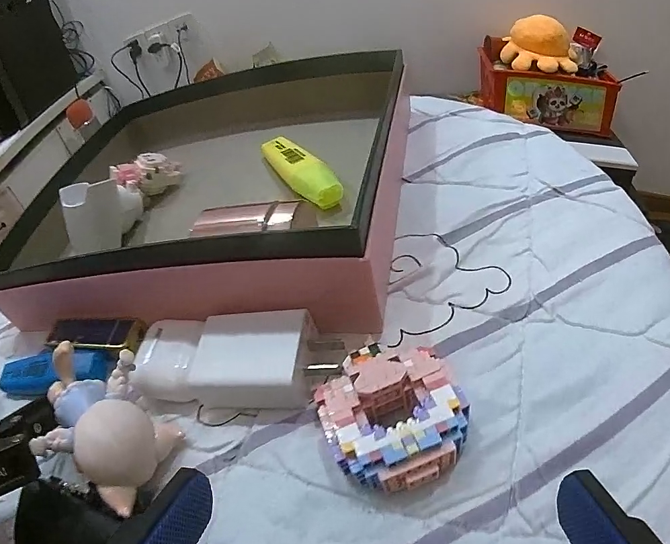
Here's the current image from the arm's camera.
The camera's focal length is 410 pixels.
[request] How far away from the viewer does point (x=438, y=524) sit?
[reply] Roughly 12.0 cm
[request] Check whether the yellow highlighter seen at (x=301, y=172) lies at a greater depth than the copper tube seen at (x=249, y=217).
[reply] Yes
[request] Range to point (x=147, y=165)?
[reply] Roughly 29.5 cm
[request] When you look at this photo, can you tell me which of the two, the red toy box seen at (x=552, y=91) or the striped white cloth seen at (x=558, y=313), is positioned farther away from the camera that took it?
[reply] The red toy box
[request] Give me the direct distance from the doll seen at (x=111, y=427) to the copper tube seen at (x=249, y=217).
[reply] Roughly 10.7 cm
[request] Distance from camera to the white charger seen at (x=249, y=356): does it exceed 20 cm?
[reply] No
